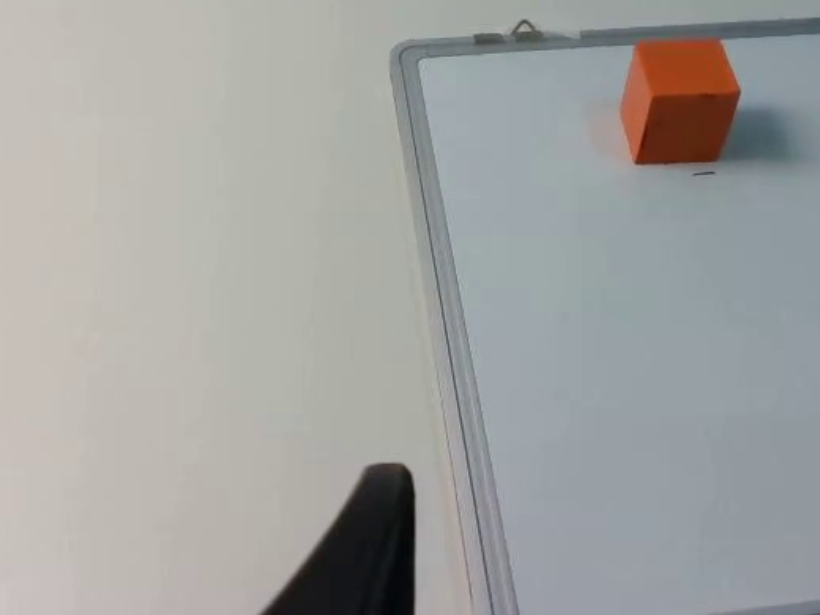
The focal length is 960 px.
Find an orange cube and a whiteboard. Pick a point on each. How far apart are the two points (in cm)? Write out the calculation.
Orange cube: pixel (682, 90), depth ≈ 51.8 cm
Whiteboard: pixel (705, 354), depth ≈ 47.2 cm
Offset in the image plane ≈ 13.6 cm
Depth offset = 51.8 - 47.2 = 4.6 cm
Distance = √(offset in the image plane² + depth offset²) = √(13.6² + 4.6²) = 14.4 cm
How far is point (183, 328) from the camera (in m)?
0.47
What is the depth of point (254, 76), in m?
0.61
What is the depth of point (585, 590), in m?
0.39
